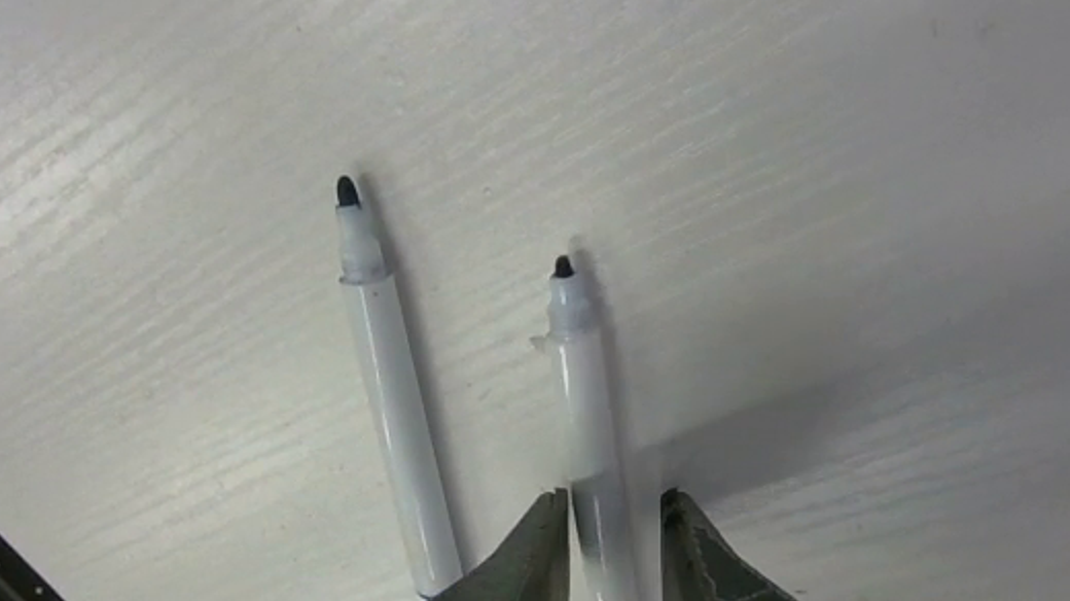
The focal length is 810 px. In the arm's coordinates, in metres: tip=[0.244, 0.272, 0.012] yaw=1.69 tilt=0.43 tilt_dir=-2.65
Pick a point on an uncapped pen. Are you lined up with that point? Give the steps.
Uncapped pen: pixel (591, 441)
Spot straight below the gripper: (615, 504)
Gap right in the picture ≈ -0.005 m
Gap up in the picture ≈ 0.013 m
Picture right, in the arm's axes = (cos(yaw), sin(yaw)) = (cos(1.69), sin(1.69)) = (-0.119, 0.993)
Picture up, in the arm's axes = (-sin(yaw), cos(yaw)) = (-0.993, -0.119)
Move = gap right · picture right + gap up · picture up = -0.005 · (-0.119, 0.993) + 0.013 · (-0.993, -0.119) = (-0.012, -0.007) m
Goal = tip + move = (0.244, 0.272) + (-0.012, -0.007) = (0.232, 0.265) m
Length of the move = √((-0.012)² + (-0.007)²) = 0.014 m
Lined up (within 0.02 m)? 0.014 < 0.02, so yes
